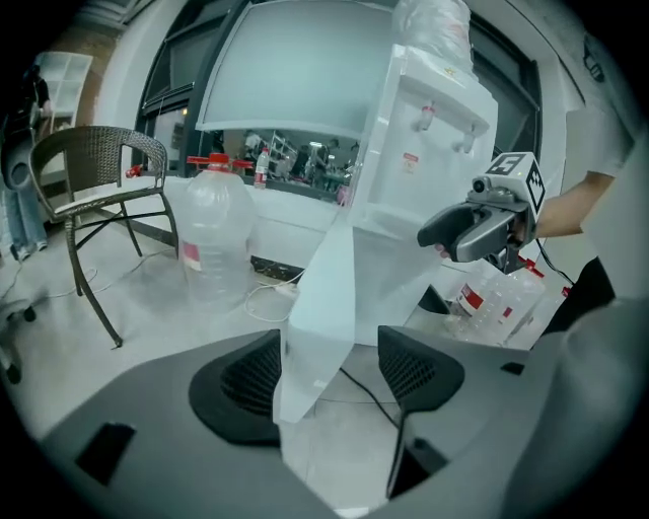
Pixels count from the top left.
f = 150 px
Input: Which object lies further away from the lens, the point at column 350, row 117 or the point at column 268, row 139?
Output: the point at column 268, row 139
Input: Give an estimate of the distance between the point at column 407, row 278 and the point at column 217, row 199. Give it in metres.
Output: 0.600 meters
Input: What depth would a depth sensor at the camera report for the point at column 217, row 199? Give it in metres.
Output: 0.376 meters
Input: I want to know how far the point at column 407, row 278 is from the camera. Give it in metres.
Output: 0.410 meters
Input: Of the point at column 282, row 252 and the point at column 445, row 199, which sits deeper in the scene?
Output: the point at column 282, row 252
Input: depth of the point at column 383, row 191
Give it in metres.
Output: 0.305 meters
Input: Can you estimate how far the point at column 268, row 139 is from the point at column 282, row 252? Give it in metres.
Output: 0.789 meters
